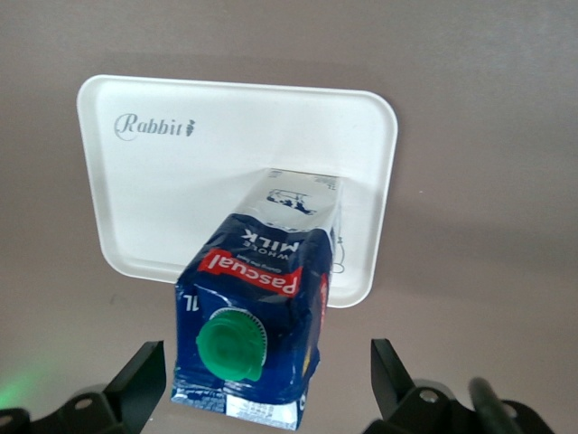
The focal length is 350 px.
A grasp on the green cap seen at x=231, y=343 requires a jaw opening of about 3.3 cm.
The z-distance from the camera to the green cap seen at x=231, y=343 is 16.2 cm.
